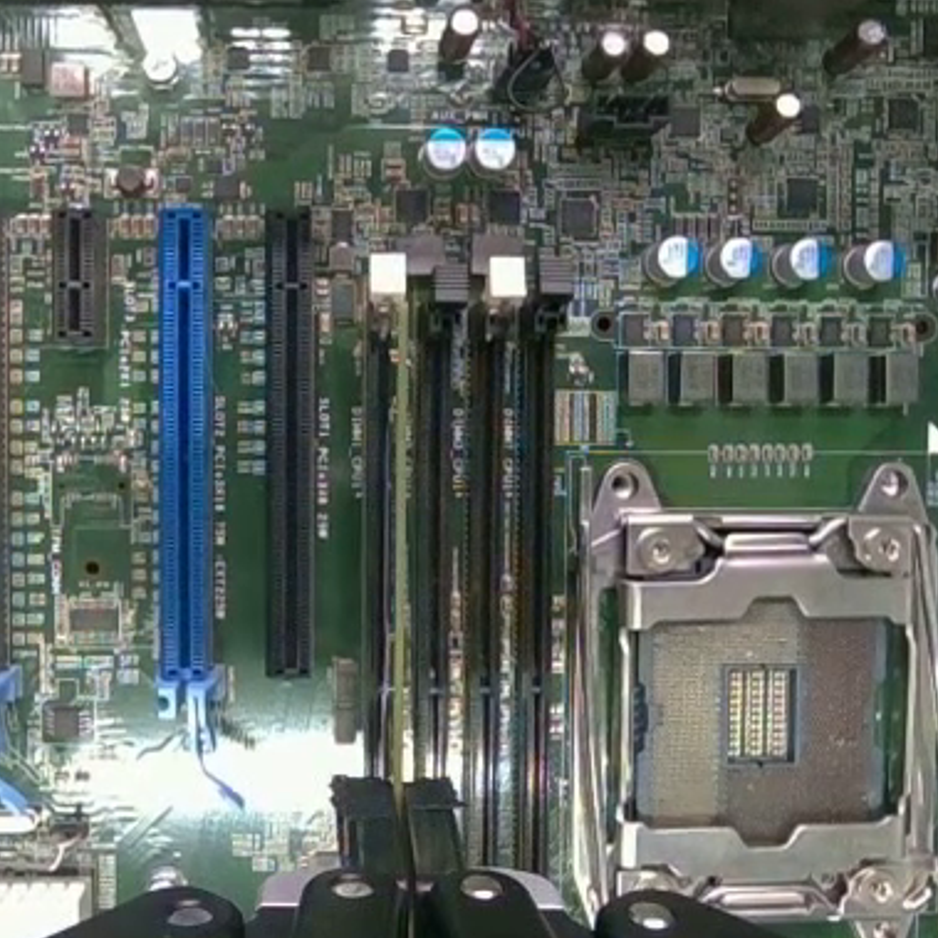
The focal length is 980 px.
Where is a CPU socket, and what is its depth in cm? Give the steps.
Pixel: (765, 770)
Opposite edges: (770, 915), (774, 512)
Size in pixels = √((774 − 770)² + (915 − 512)²) = 403 px
Real size ≈ 8.4 cm
Depth = focal length × real size ÷ size in pixels = 980 × 8.4 ÷ 403 = 20.4 cm
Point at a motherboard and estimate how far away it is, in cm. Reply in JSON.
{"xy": [162, 421], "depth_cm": 19.3}
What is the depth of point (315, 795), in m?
0.202
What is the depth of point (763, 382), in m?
0.199
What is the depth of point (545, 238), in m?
0.200
